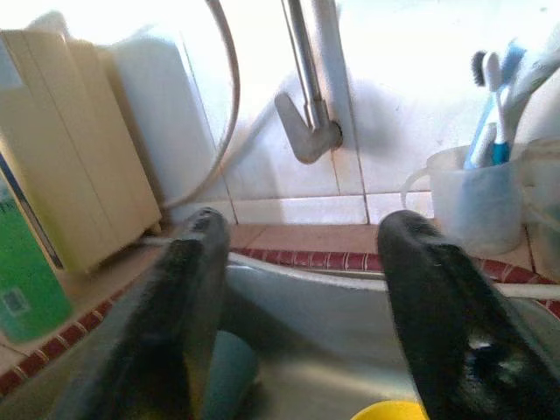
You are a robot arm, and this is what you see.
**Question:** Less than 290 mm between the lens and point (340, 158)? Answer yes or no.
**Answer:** No

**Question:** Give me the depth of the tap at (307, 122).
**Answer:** About 341 mm from the camera.

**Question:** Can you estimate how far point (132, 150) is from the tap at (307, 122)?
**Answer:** I get 269 mm.

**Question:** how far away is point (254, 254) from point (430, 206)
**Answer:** approx 194 mm

